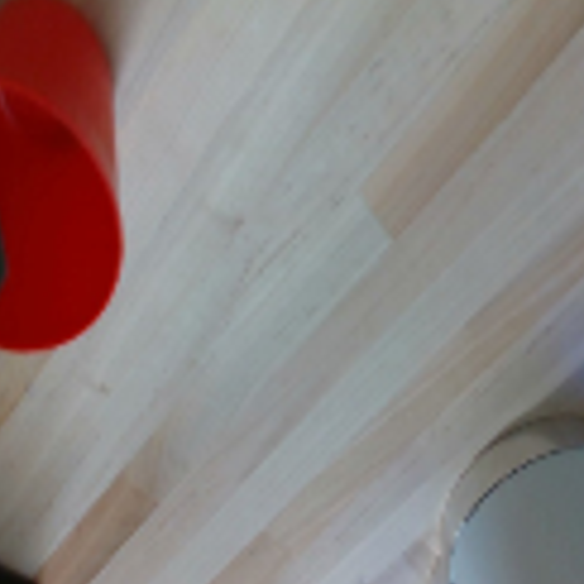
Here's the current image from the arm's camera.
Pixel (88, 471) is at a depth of 38.1 cm.
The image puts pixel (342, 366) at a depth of 36.0 cm.
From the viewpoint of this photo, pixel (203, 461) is 38.8 cm away.
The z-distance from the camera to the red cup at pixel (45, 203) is 25.2 cm.
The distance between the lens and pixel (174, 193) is 29.2 cm.
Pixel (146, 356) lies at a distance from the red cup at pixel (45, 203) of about 10.6 cm.
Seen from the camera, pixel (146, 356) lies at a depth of 34.0 cm.
